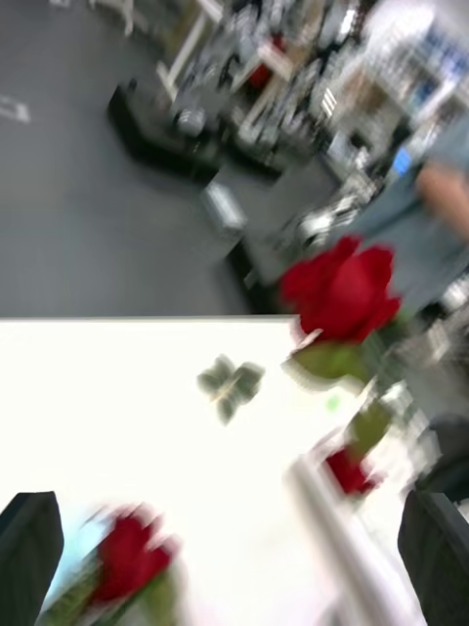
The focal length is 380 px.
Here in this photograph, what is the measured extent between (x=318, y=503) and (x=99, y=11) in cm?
487.4

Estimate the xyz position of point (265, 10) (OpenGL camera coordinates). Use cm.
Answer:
(18.3, 169.3, -211.4)

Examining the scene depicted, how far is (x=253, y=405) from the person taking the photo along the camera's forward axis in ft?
2.145

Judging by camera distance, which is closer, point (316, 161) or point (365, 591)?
point (365, 591)

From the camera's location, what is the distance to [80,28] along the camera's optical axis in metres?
3.234

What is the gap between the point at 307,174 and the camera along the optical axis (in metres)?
5.213

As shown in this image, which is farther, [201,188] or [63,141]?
[201,188]

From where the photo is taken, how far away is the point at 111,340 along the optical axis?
1.796 feet

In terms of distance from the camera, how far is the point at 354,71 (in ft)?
18.824

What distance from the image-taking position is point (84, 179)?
6.642 ft

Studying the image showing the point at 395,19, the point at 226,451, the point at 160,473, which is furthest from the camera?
the point at 395,19

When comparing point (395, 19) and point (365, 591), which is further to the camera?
point (395, 19)

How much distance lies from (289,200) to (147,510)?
391.5 centimetres

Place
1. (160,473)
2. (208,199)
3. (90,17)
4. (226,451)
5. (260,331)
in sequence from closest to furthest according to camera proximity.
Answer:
1. (160,473)
2. (226,451)
3. (260,331)
4. (208,199)
5. (90,17)

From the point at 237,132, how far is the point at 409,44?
11.913ft

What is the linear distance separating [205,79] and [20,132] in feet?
4.271

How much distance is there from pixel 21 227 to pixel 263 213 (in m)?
2.150

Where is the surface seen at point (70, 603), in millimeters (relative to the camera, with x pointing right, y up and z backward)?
(-122, -220, -287)

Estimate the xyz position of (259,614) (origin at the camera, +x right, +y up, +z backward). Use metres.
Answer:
(0.032, -0.353, -0.443)

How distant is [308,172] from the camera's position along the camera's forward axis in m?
5.295

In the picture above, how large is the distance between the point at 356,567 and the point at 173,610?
31.0cm

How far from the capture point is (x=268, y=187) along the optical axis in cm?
382.1

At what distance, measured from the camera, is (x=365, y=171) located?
2.141 metres
